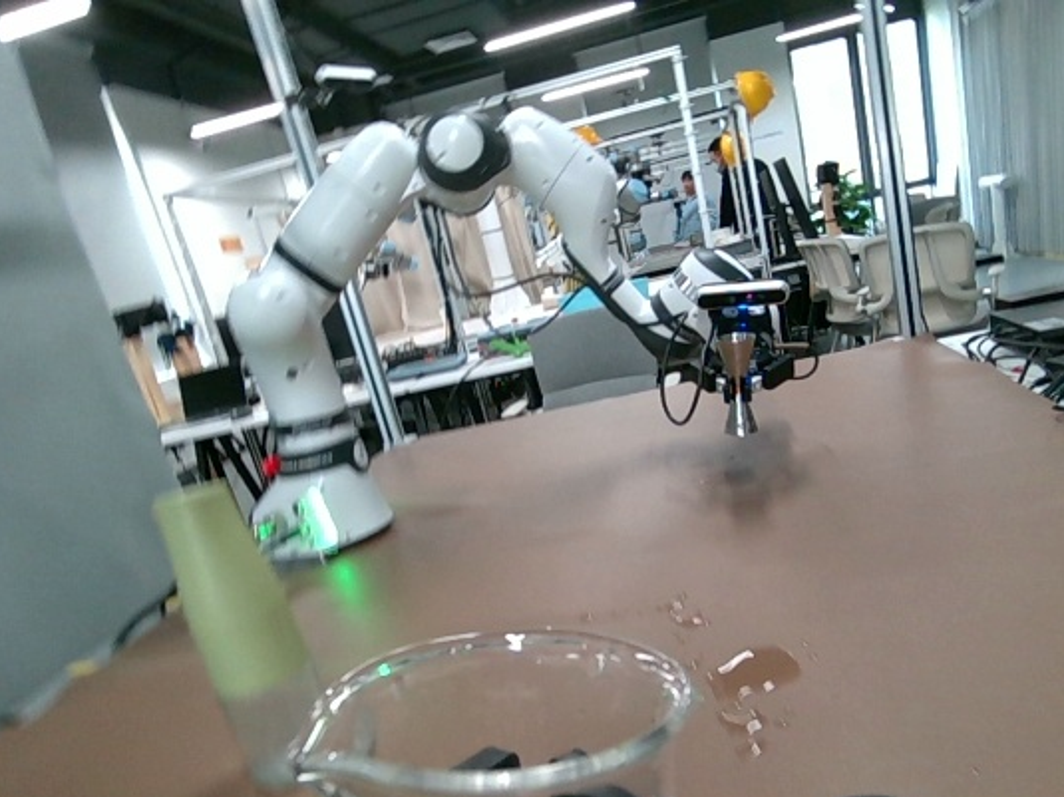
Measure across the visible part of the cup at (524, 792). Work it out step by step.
True size ≈ 4.9 cm
Opposite edges: (323, 792), (671, 792)
Size in pixels = 671 - 323 = 348 px
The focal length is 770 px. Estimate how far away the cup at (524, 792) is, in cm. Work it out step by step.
Distance = focal length * true size / size in pixels = 770 * 4.9 / 348 = 10.8 cm
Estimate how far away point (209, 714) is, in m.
0.719
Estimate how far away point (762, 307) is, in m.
1.019
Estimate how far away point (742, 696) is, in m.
0.563
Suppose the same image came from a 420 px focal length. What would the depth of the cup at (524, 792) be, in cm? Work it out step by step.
Distance = focal length * true size / size in pixels = 420 * 4.9 / 348 = 5.9 cm
